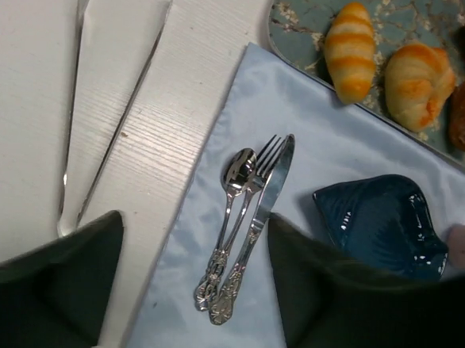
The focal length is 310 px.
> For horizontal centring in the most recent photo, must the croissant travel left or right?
left
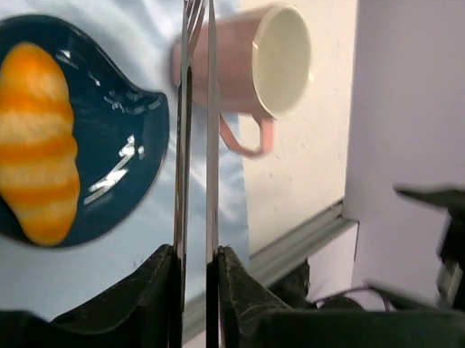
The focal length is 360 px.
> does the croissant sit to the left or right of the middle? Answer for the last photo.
left
